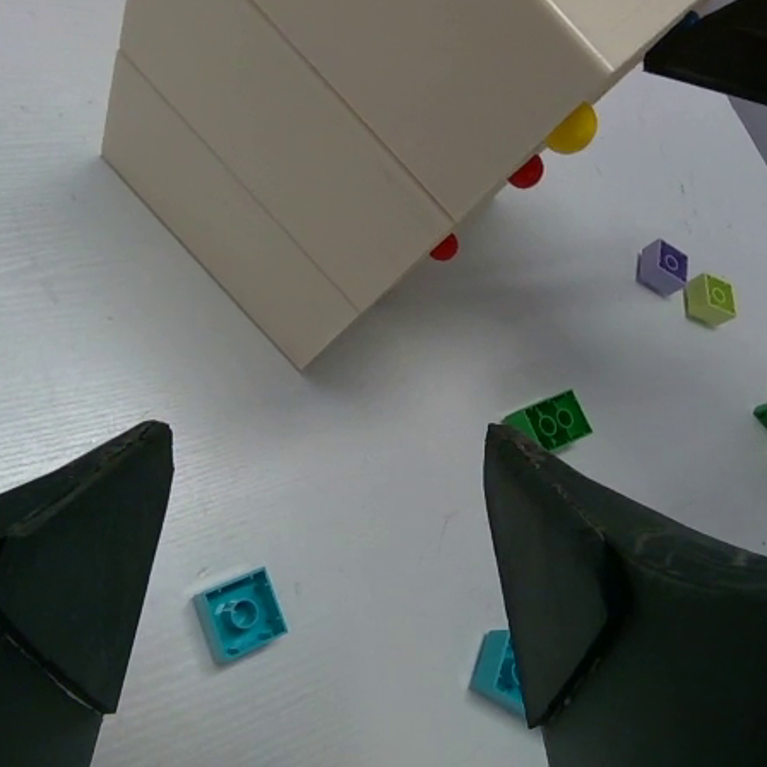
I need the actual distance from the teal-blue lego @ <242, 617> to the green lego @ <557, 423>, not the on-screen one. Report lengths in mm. 226 mm
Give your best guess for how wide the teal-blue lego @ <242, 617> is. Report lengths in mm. 34 mm
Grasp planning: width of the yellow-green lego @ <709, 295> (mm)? 42 mm
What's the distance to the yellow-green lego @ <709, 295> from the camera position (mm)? 548 mm
